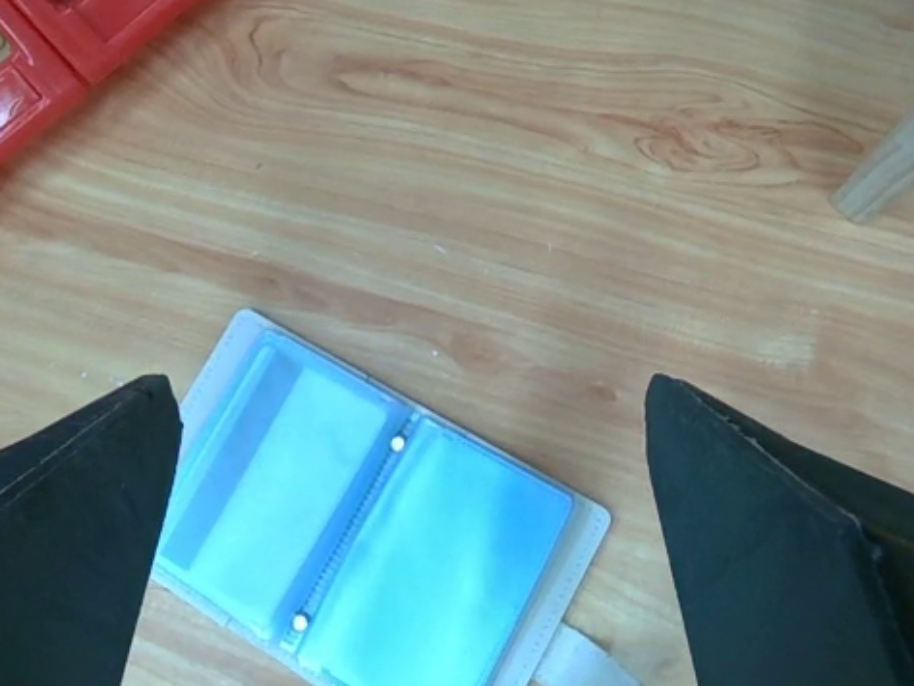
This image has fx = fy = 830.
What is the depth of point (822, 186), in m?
0.308
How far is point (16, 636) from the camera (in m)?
0.090
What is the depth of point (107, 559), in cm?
11.6
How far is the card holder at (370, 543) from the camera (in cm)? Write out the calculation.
Real size ~ 10.2 cm
Edges: (290, 668), (433, 413)
Apparent size = sqrt((433 - 290)**2 + (668 - 413)**2) = 292 px
Depth = focal length * real size / apparent size = 830 * 10.2 / 292 = 29.0 cm
